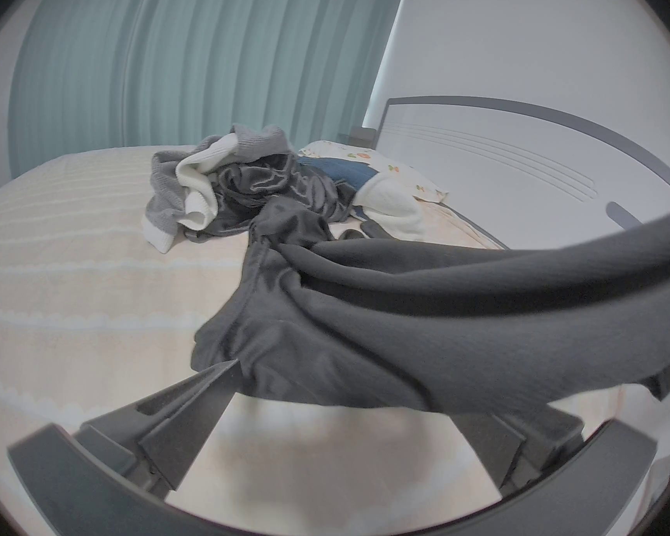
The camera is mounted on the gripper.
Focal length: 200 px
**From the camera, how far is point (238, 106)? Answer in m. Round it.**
Its depth is about 1.00 m.

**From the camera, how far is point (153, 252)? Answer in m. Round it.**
Its depth is about 0.18 m.

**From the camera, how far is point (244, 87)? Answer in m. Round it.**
Its depth is about 0.93 m.

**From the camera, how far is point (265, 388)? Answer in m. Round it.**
Its depth is about 0.11 m.

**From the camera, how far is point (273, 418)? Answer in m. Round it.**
Its depth is about 0.10 m.

